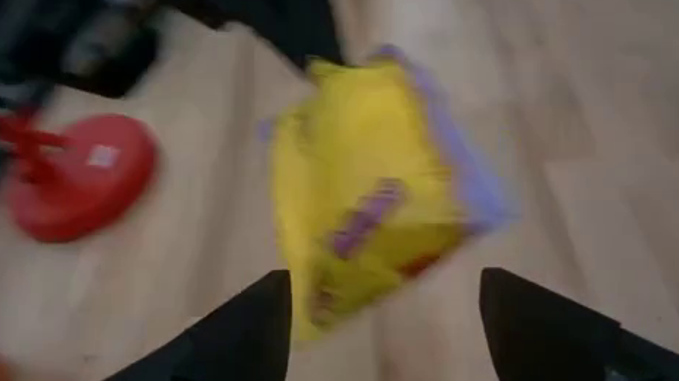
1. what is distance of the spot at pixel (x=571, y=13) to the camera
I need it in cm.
48.3 centimeters
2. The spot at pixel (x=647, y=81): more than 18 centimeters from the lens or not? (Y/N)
Y
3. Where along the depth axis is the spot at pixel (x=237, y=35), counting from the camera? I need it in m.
0.583 meters
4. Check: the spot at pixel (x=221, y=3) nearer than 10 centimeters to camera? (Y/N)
N
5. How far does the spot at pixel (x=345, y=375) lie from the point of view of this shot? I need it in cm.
29.2 centimeters
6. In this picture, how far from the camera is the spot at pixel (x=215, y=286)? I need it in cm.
35.4 centimeters
